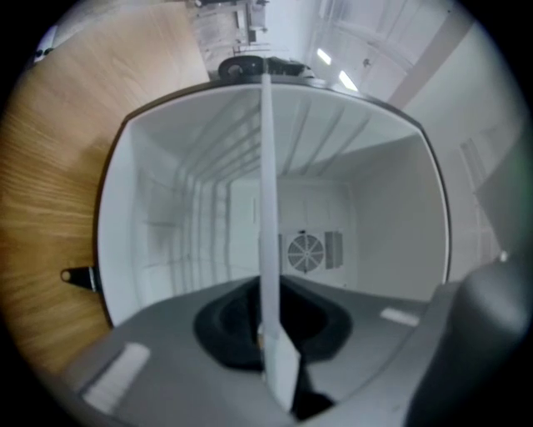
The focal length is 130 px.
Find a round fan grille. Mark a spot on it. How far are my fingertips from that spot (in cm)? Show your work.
Where the fingertips would meet: at (275, 269), depth ≈ 11.0 cm
Round fan grille: at (306, 249), depth ≈ 26.3 cm
Forward = object depth - fingertip depth = 26.3 - 11.0 = 15.3 cm
Right of the fingertips ≈ 7.7 cm
Down from the fingertips ≈ 3.0 cm
Distance = √(forward² + right² + down²) = √(15.3² + 7.7² + 3.0²) = 17.4 cm
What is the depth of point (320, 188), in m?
0.286
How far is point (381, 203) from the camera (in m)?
0.186
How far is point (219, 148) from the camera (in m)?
0.166
